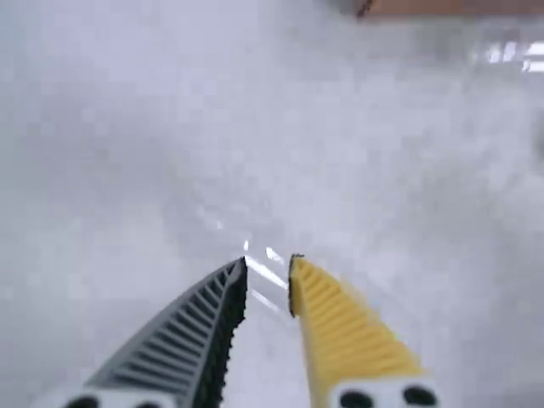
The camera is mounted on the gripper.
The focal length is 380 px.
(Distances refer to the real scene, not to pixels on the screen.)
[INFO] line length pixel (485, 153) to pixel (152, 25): 0.17m.
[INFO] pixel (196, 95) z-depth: 0.18m.
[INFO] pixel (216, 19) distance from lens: 0.18m.
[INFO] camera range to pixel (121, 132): 0.18m.
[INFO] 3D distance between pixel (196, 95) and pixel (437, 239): 0.14m.
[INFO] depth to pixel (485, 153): 0.19m.
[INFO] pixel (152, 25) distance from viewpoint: 0.18m.
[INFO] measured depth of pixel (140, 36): 0.18m.
